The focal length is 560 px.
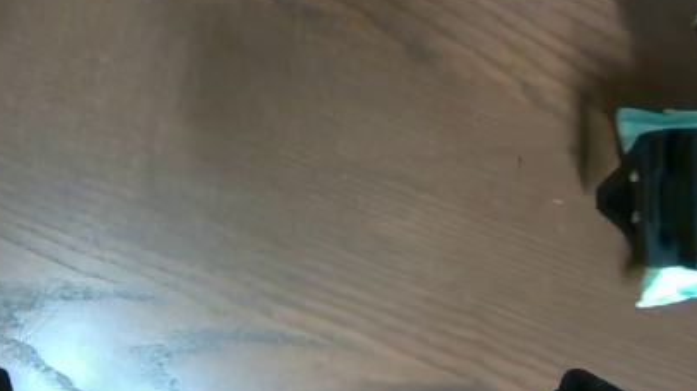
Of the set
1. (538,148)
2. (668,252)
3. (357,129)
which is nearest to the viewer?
(668,252)

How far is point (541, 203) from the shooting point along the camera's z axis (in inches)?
14.85

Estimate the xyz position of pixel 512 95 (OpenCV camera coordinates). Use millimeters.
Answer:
(103, -64, 370)

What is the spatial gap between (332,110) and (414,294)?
12.4cm

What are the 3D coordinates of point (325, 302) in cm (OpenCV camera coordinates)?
(-1.5, 6.4, 33.4)

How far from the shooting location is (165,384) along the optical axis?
1.005 feet

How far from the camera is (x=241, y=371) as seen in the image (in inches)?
12.58

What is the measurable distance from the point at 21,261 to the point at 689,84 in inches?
17.44

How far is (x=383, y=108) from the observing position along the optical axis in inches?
13.55

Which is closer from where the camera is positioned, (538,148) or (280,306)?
(280,306)

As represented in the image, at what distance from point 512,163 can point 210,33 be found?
20.5 cm

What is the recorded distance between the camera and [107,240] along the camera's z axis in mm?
296

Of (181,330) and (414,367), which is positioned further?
(414,367)

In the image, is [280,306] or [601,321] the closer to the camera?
[280,306]

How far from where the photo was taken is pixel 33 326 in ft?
0.934

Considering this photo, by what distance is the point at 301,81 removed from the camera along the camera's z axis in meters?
0.329

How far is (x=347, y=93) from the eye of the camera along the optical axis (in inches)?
13.27

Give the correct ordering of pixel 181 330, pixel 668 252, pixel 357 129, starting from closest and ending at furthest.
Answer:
pixel 668 252, pixel 181 330, pixel 357 129

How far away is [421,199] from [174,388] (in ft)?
0.607

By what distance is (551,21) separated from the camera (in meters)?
0.378

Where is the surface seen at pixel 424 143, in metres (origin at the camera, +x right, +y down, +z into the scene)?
(0.046, -0.032, 0.352)

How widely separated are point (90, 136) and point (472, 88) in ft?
0.761

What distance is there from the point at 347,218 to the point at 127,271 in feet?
0.431
